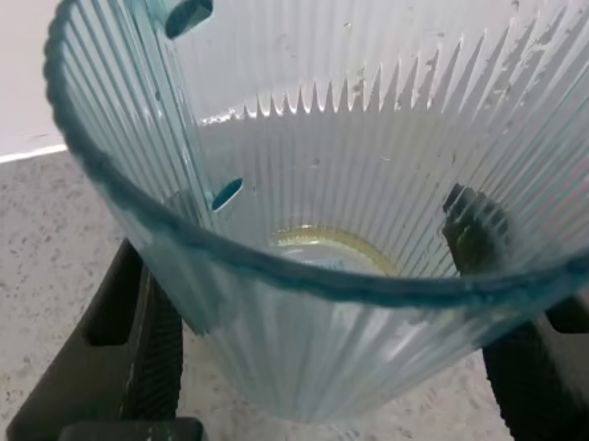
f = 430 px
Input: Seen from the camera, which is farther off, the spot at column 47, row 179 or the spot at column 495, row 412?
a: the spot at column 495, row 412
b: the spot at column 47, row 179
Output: b
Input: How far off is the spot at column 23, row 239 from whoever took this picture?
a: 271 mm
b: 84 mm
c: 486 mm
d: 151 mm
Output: a
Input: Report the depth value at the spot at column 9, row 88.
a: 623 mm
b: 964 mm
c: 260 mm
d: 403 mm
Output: c
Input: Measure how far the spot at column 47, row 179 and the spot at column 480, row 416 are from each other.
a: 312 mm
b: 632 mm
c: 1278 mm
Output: a
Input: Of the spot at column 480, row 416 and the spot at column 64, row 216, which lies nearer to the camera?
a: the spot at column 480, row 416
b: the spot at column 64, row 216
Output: a
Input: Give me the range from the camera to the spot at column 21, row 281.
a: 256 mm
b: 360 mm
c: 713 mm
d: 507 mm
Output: a
